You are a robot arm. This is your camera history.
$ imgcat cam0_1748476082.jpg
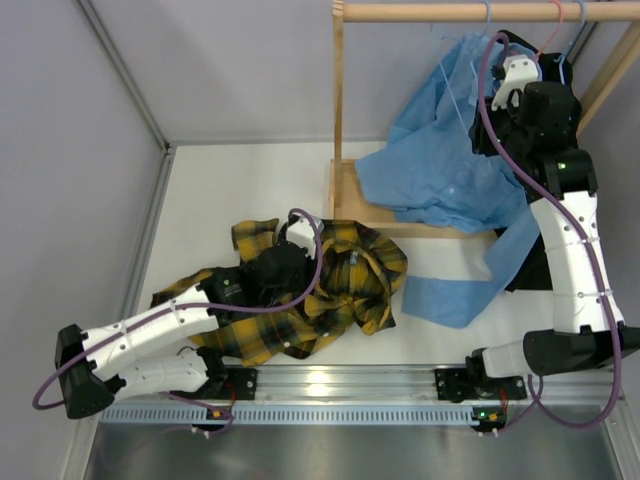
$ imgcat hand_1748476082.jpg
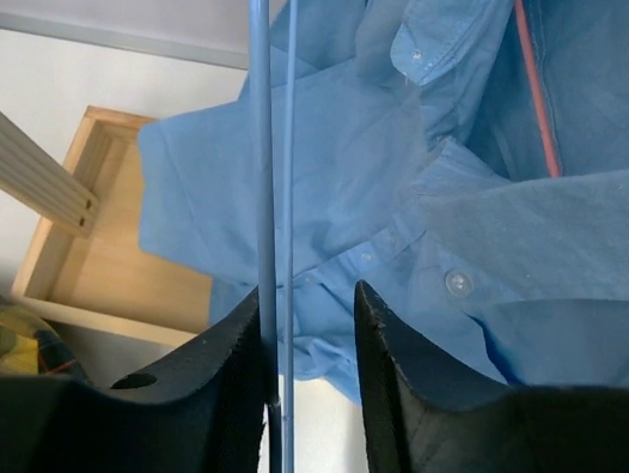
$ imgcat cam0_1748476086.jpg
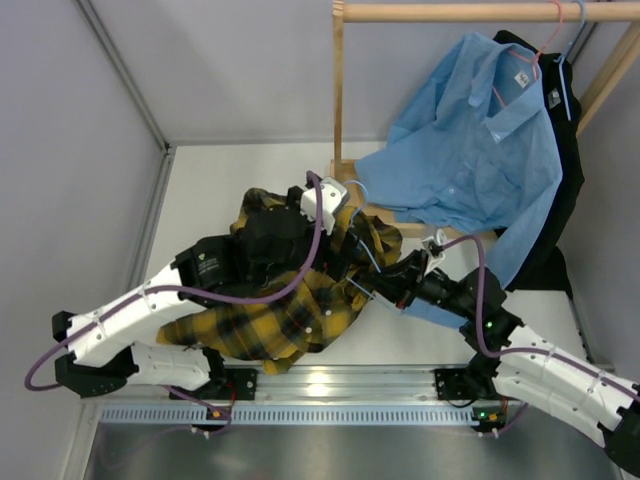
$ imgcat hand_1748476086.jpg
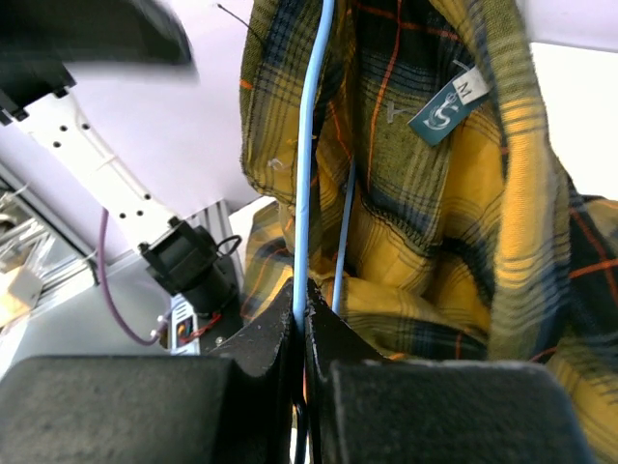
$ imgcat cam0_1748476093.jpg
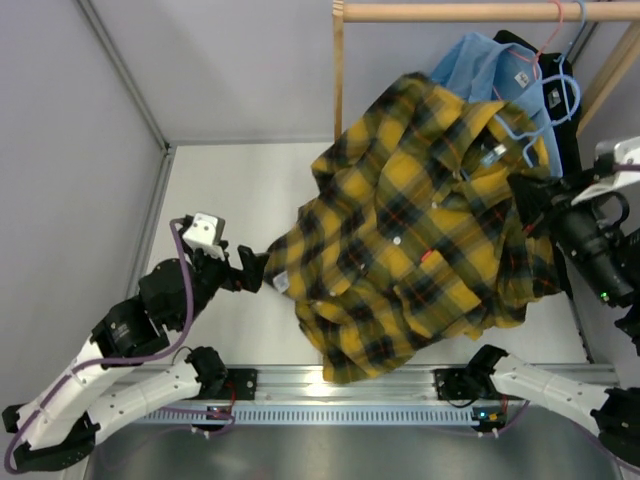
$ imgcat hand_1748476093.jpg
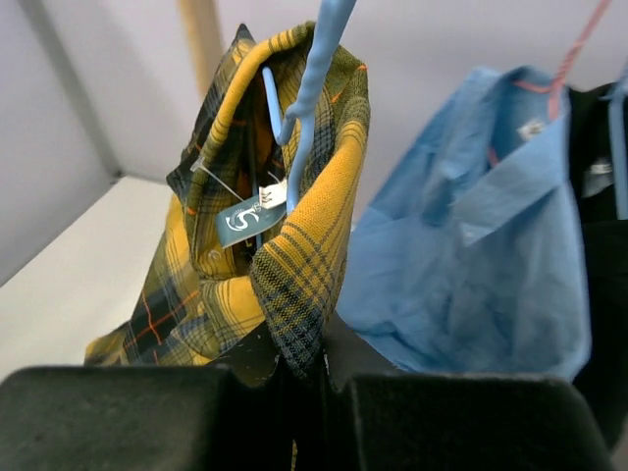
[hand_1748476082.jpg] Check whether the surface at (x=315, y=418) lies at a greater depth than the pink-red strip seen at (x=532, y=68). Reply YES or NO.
YES

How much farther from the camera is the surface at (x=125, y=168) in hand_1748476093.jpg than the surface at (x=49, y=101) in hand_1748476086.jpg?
27.2 inches

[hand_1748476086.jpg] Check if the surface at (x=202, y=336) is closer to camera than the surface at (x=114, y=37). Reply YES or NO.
NO

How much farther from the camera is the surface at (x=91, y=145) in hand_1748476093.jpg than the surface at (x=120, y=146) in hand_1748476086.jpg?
12.8 inches

